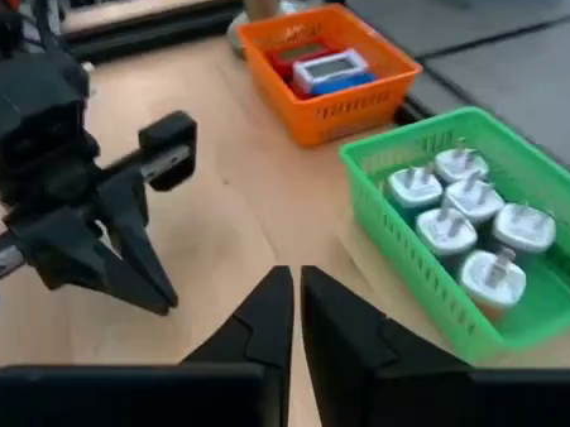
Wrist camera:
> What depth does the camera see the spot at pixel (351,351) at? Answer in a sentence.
The camera is 0.065 m from the spot at pixel (351,351).
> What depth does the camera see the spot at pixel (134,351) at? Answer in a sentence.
The camera is 0.242 m from the spot at pixel (134,351).
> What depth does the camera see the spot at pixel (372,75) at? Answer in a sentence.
The camera is 0.382 m from the spot at pixel (372,75).
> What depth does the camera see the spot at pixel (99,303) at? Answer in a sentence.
The camera is 0.263 m from the spot at pixel (99,303).
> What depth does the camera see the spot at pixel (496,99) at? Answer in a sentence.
The camera is 1.900 m from the spot at pixel (496,99).
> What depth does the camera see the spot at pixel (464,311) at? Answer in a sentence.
The camera is 0.209 m from the spot at pixel (464,311).
